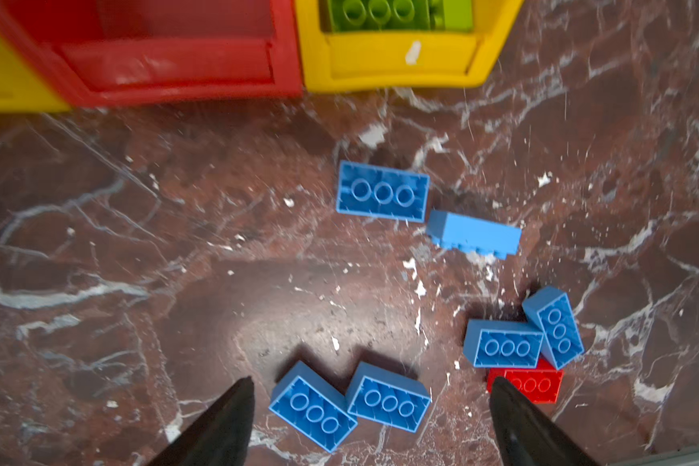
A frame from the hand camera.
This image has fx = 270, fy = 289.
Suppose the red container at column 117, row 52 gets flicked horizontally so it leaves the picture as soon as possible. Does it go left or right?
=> left
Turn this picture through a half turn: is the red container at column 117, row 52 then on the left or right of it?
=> right
